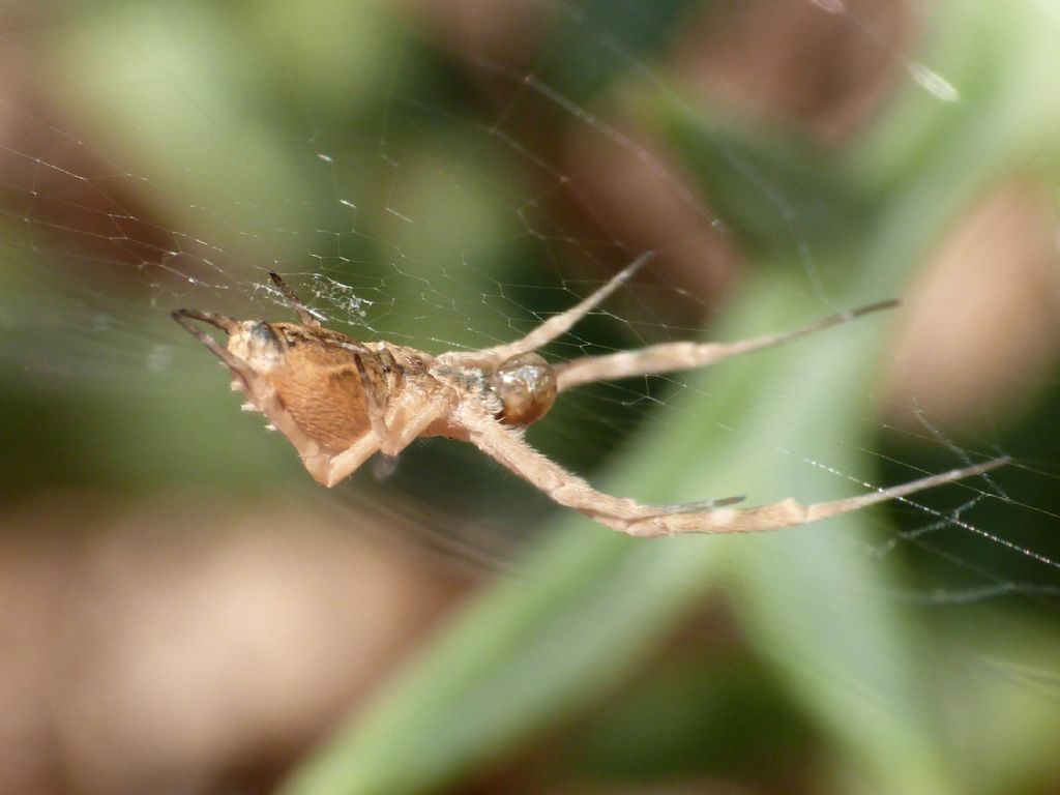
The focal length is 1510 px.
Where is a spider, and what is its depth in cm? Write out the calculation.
Location: (484, 405)
Opposite edges: (173, 316), (1000, 462)
Apparent size = √((1000 − 173)² + (462 − 316)²) = 840 px
Physical size ≈ 1.7 cm
Distance = focal length × physical size ÷ apparent size = 1510 × 1.7 ÷ 840 = 3.1 cm
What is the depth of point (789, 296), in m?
0.036
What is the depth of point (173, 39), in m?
0.042
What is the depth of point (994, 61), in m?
0.034
